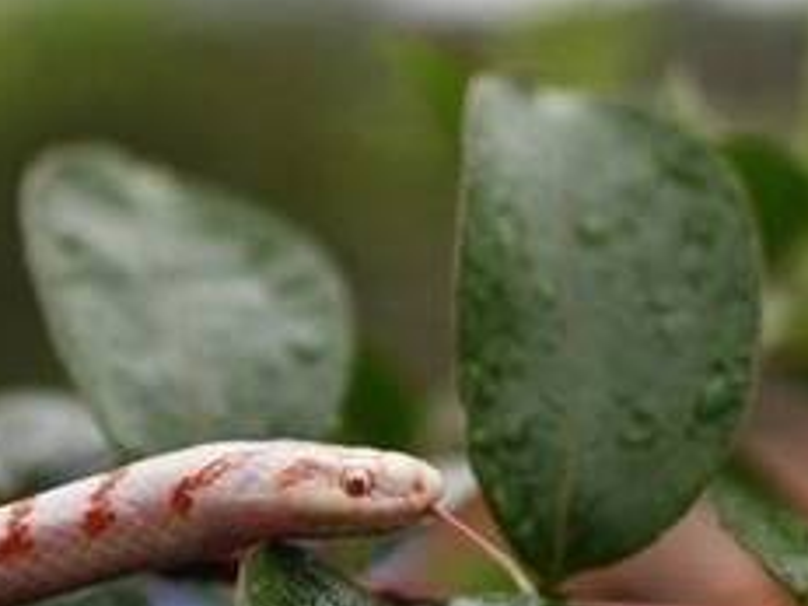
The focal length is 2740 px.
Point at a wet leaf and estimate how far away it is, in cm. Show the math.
Position in the image: (599, 320)
Endpoints: (589, 99), (606, 562)
Size in pixels = √((606 − 589)² + (562 − 99)²) = 463 px
Physical size ≈ 3.9 cm
Depth = focal length × physical size ÷ size in pixels = 2740 × 3.9 ÷ 463 = 23.1 cm
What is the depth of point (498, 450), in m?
0.226
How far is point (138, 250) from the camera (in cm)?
25.7
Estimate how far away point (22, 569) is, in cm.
22.4
